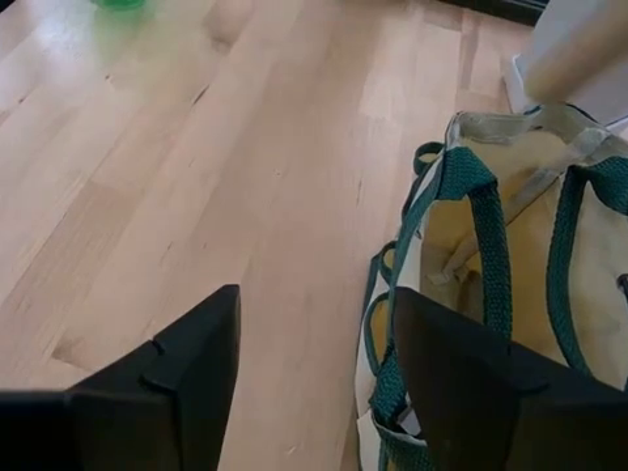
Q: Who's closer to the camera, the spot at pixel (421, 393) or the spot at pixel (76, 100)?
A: spot at pixel (421, 393)
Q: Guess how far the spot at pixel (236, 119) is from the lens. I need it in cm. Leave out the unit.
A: 38.0
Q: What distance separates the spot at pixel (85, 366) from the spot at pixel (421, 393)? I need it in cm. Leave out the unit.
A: 23.1
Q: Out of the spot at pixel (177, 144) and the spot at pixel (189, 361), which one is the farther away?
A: spot at pixel (177, 144)
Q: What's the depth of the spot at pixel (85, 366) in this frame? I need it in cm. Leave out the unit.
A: 24.8
